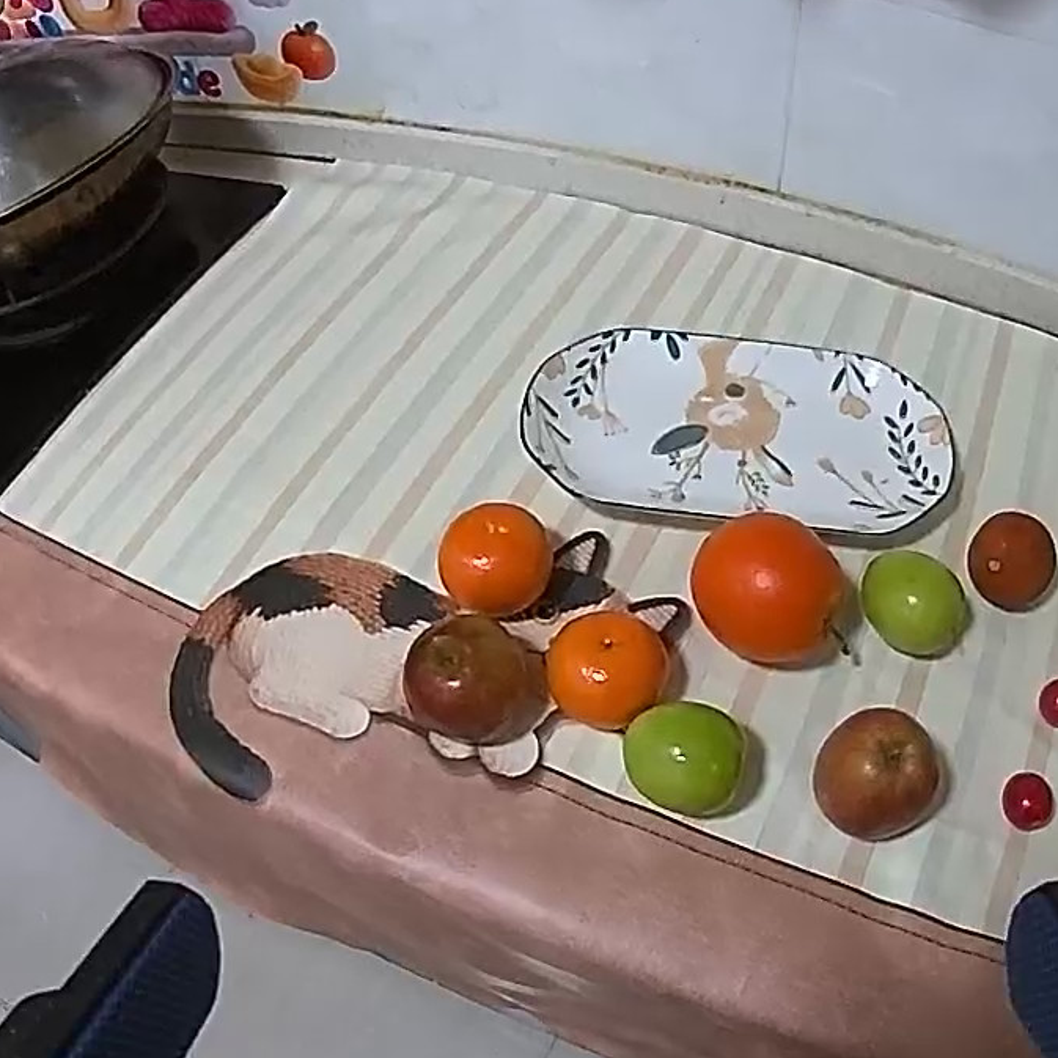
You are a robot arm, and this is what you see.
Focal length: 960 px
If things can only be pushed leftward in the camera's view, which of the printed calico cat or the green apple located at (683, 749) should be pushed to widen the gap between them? The printed calico cat.
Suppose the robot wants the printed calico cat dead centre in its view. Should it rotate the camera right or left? Left.
